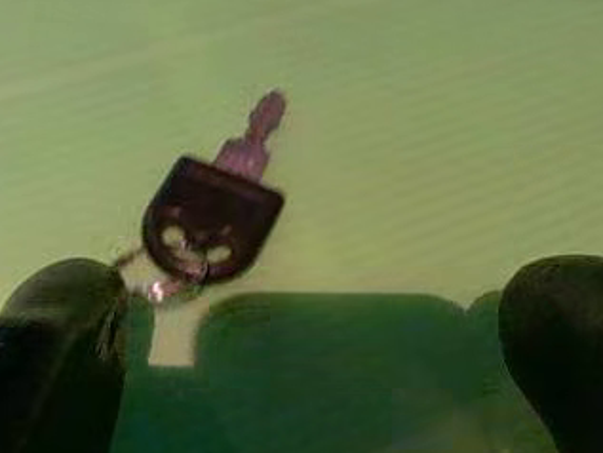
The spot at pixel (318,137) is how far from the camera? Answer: approximately 133 mm
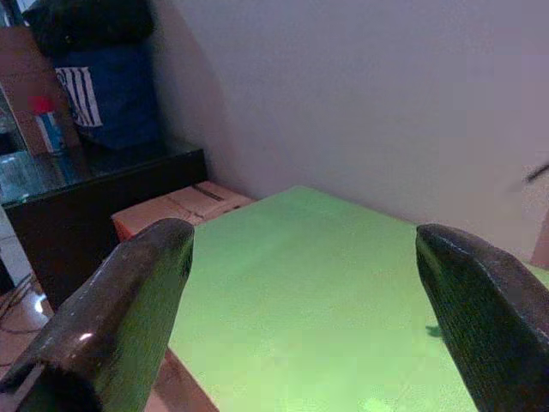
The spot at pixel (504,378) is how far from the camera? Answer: approximately 66 mm
